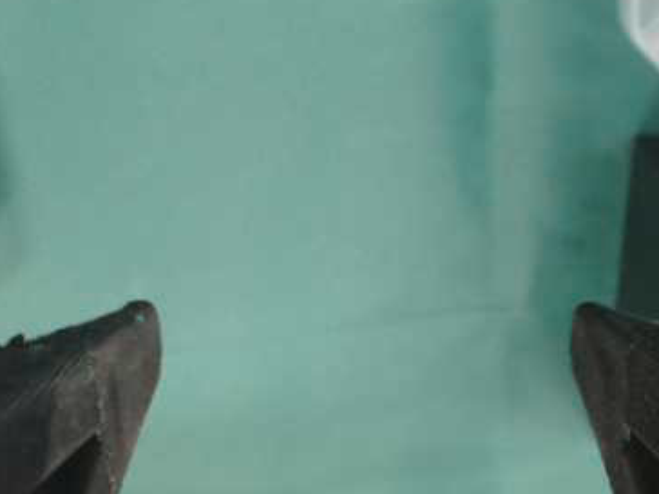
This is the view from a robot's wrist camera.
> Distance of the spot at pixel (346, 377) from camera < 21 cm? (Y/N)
N
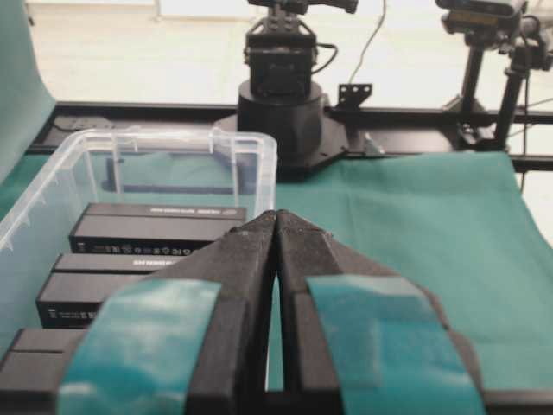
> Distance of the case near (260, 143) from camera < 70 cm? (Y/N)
Y
